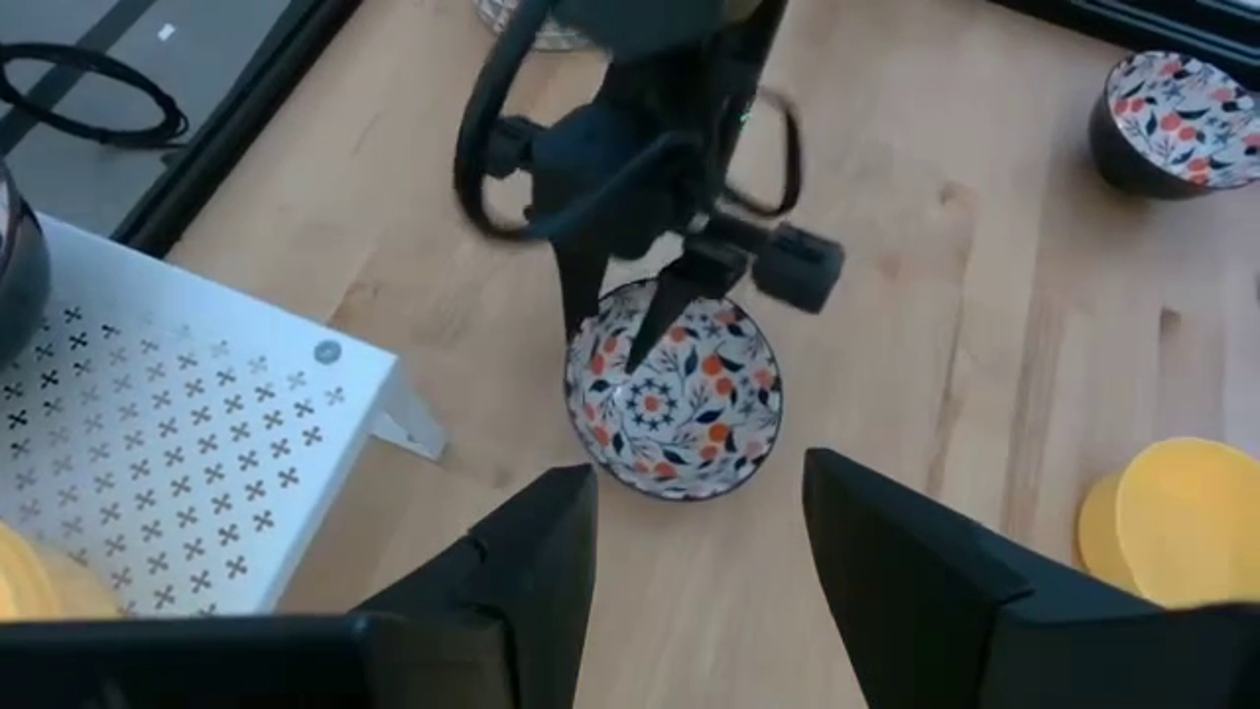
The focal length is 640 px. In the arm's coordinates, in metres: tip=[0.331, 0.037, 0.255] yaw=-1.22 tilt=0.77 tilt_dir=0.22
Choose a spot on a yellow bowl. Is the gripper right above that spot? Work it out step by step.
Yellow bowl: pixel (1170, 513)
Where the gripper would land: (594, 586)
Offset right in the image ≈ 0.346 m
Offset up in the image ≈ 0.043 m
Image right, in the arm's axes = (cos(yaw), sin(yaw)) = (cos(-1.22), sin(-1.22)) = (0.344, -0.939)
Image up, in the arm's axes = (-sin(yaw), cos(yaw)) = (0.939, 0.344)
Move = offset right × image right + offset up × image up = 0.346 × (0.344, -0.939) + 0.043 × (0.939, 0.344) = (0.159, -0.310) m
New position = tip + move = (0.331, 0.037) + (0.159, -0.310) = (0.490, -0.273) m
Distance to move = √(0.159² + (-0.310)²) = 0.348 m
Lined up (within 0.02 m)? 0.348 ≥ 0.02, so no
